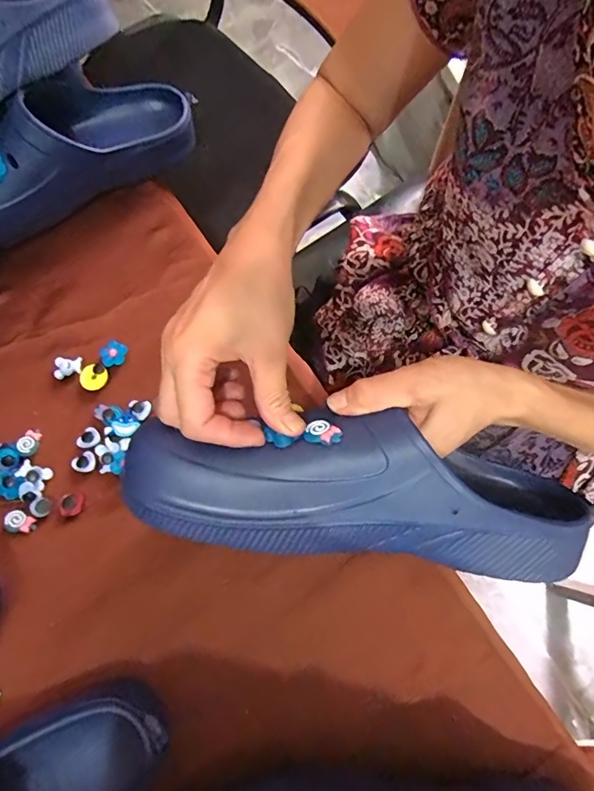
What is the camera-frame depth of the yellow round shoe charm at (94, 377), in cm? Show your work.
Edges: (78, 377), (109, 377)
Actual size parallel to the image plane ~ 2.8 cm
Apparent size = 109 - 78 = 31 px
Focal length ~ 440 px
Distance = focal length * actual size / apparent size = 440 * 2.8 / 31 = 39.7 cm
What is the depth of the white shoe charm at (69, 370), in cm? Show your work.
Edges: (53, 369), (81, 369)
Actual size parallel to the image plane ~ 2.6 cm
Apparent size = 81 - 53 = 28 px
Distance = focal length * actual size / apparent size = 440 * 2.6 / 28 = 40.9 cm
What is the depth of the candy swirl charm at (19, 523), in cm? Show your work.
Edges: (2, 521), (36, 521)
Actual size parallel to the image plane ~ 2.8 cm
Apparent size = 36 - 2 = 34 px
Distance = focal length * actual size / apparent size = 440 * 2.8 / 34 = 36.2 cm
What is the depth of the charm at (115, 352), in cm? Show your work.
Edges: (99, 353), (127, 353)
Actual size parallel to the image plane ~ 2.7 cm
Apparent size = 127 - 99 = 28 px
Distance = focal length * actual size / apparent size = 440 * 2.7 / 28 = 42.4 cm
